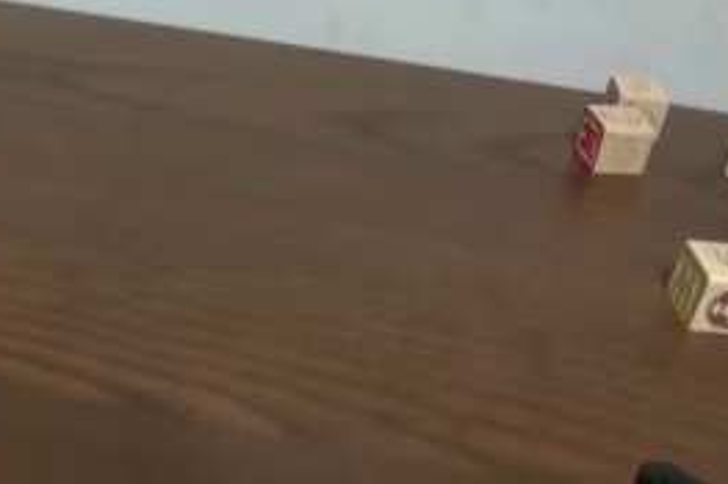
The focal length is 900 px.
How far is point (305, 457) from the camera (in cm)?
31.4
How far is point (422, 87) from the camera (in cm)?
58.7
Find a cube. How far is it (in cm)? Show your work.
Location: (721, 286)
Edge pixels: (717, 333), (725, 245)
Apparent size = sqrt((725 - 717)**2 + (333 - 245)**2) = 88 px
True size ~ 3.9 cm
Distance = focal length * true size / apparent size = 900 * 3.9 / 88 = 39.9 cm
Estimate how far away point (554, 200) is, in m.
0.481
